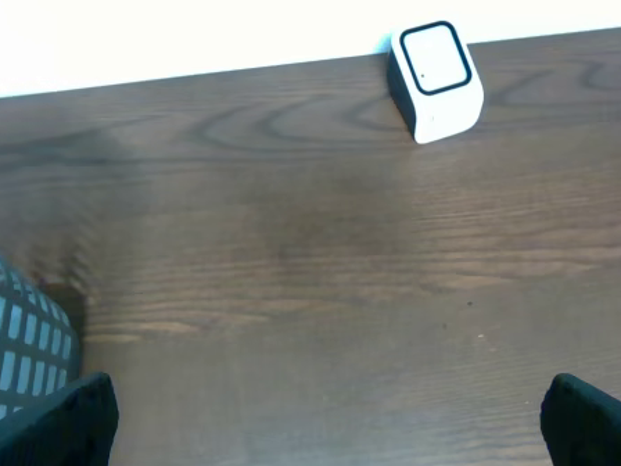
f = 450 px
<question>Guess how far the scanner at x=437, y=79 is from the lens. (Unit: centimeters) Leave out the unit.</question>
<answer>52.3</answer>
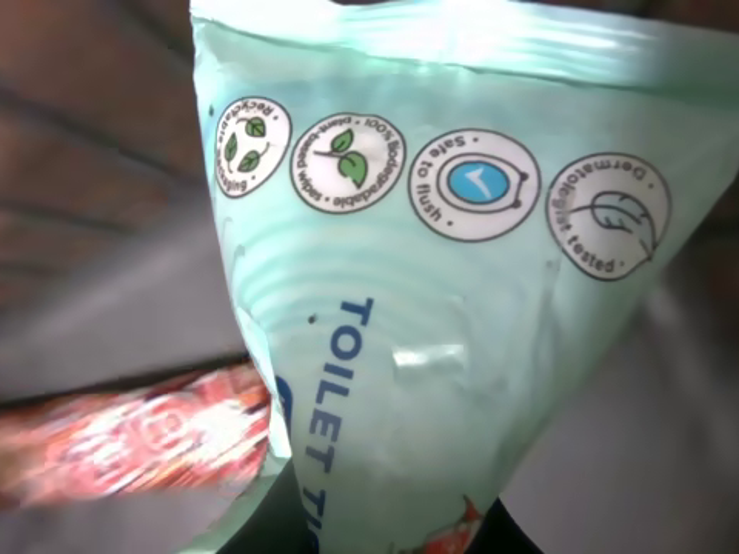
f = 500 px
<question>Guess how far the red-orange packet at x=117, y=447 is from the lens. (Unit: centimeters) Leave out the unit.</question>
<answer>18.9</answer>
